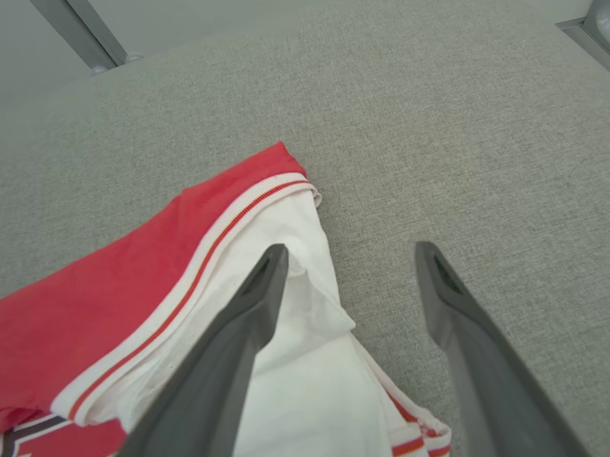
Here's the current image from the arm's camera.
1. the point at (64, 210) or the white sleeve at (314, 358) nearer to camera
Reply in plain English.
Comparing how far the point at (64, 210) and the white sleeve at (314, 358) are from the camera, the nearer is the white sleeve at (314, 358).
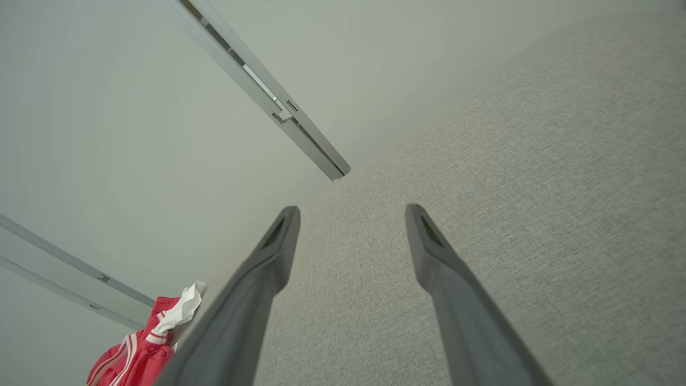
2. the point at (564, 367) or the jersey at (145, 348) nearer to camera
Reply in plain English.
Comparing how far the point at (564, 367) and the jersey at (145, 348) are from the camera, the nearer is the point at (564, 367).
